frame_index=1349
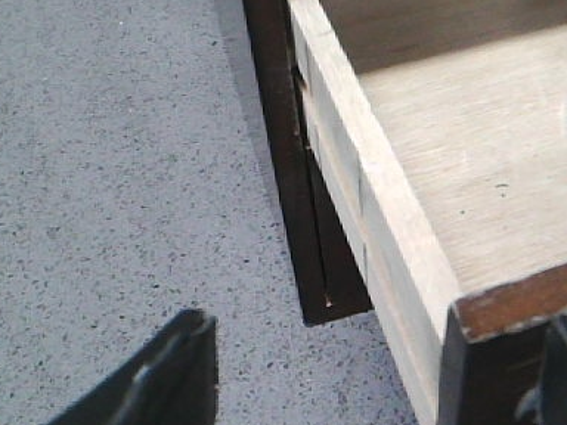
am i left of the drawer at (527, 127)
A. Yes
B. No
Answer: A.
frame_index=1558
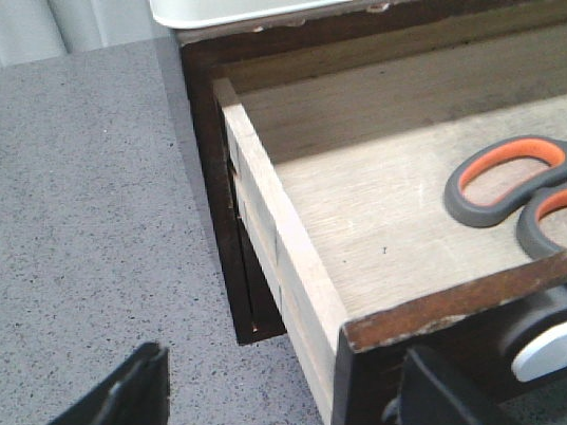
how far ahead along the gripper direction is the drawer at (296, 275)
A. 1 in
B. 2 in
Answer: B.
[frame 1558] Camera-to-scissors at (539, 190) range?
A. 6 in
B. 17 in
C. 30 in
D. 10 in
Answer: D.
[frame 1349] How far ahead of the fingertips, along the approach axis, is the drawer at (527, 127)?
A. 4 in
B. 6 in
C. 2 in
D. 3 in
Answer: B.
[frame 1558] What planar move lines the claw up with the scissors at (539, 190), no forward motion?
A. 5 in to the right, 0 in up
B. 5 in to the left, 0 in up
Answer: A.
